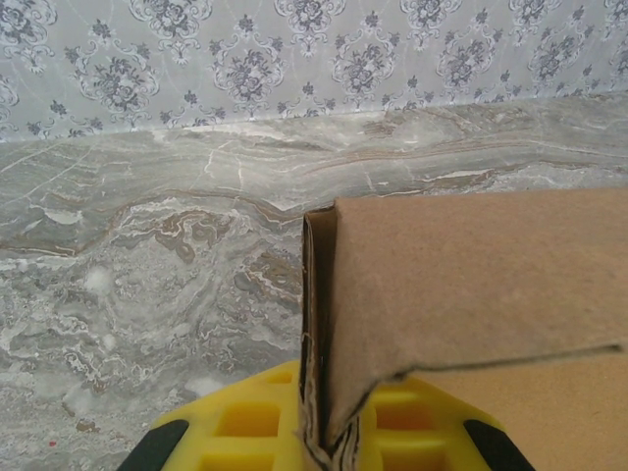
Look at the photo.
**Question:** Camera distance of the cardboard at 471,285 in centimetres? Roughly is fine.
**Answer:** 6

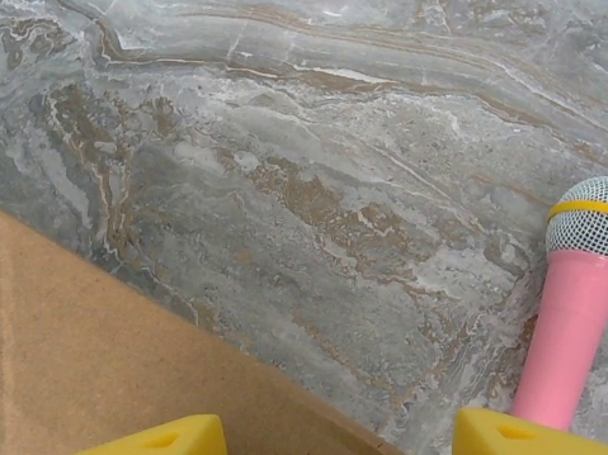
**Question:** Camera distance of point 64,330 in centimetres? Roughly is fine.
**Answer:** 11

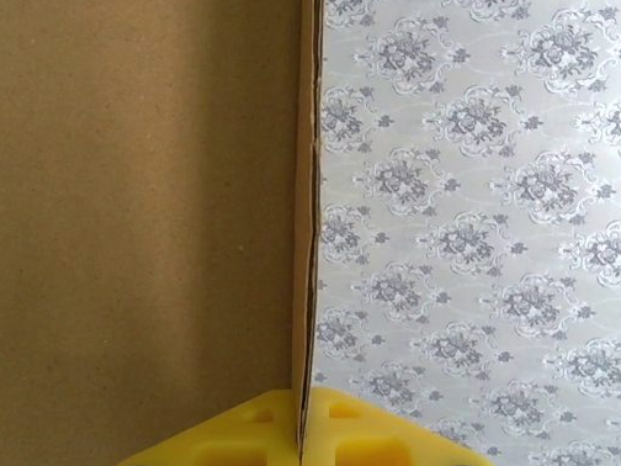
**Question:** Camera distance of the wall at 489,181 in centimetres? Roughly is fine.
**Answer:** 45

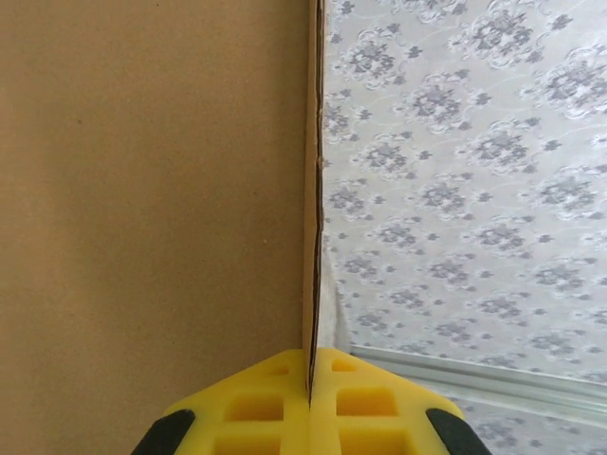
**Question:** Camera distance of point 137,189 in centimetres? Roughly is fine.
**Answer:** 14

